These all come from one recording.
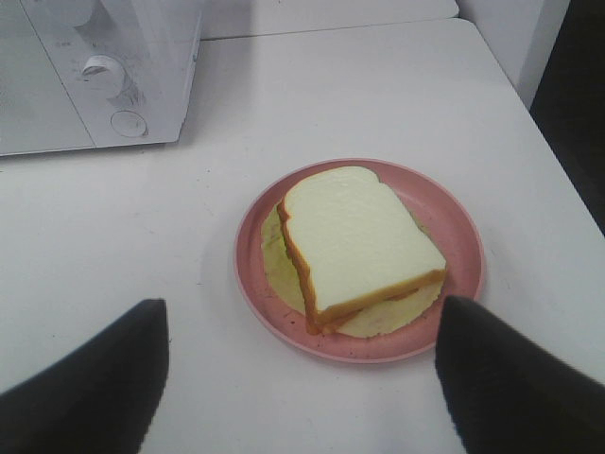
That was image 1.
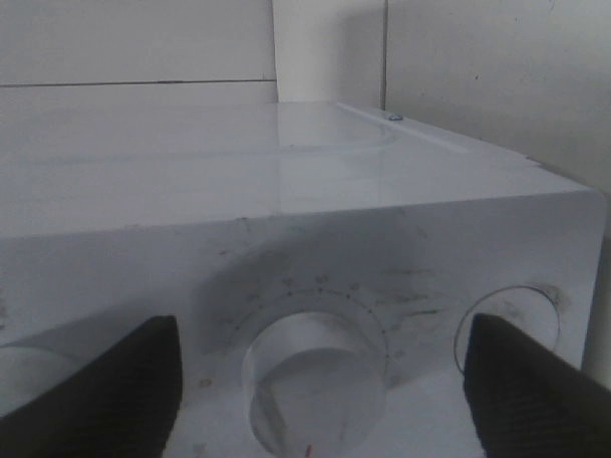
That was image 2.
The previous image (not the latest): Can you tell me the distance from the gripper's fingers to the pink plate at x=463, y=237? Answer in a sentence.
That's about 32.3 centimetres.
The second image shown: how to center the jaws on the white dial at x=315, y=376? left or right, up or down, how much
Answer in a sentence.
That's 0.1 centimetres to the left and 0.9 centimetres down.
